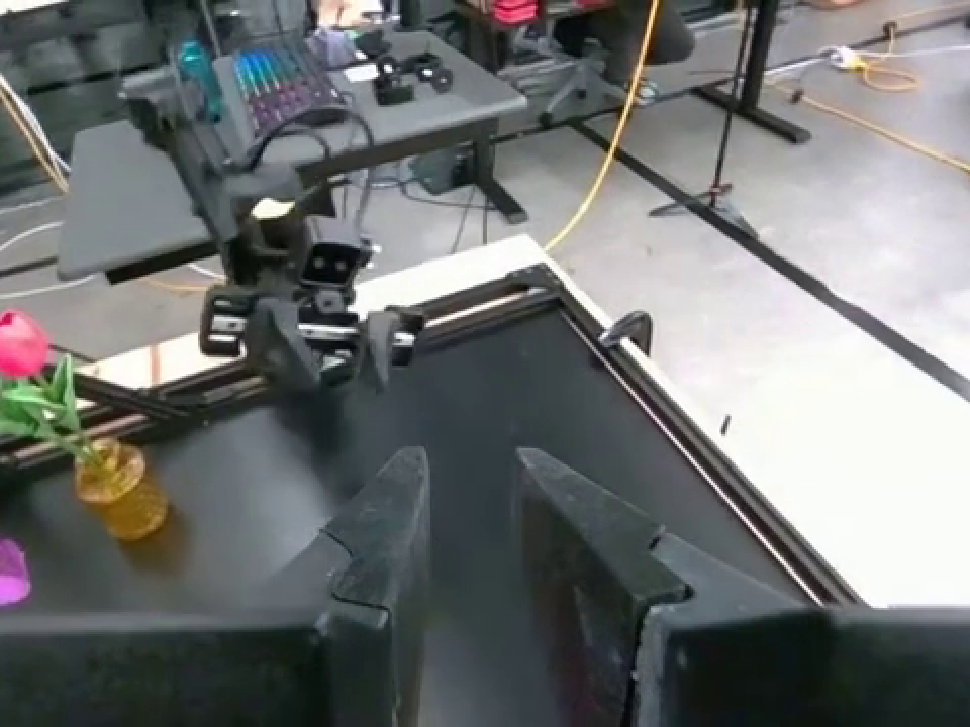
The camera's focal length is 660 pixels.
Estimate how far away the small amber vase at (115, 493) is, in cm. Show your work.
Real size ~ 6.5 cm
Opposite edges: (95, 511), (147, 466)
Apparent size = sqrt((147 - 95)**2 + (511 - 466)**2) = 69 px
Depth = focal length * real size / apparent size = 660 * 6.5 / 69 = 62.2 cm
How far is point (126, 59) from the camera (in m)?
3.333
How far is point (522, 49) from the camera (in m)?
3.340
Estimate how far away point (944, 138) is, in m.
2.822
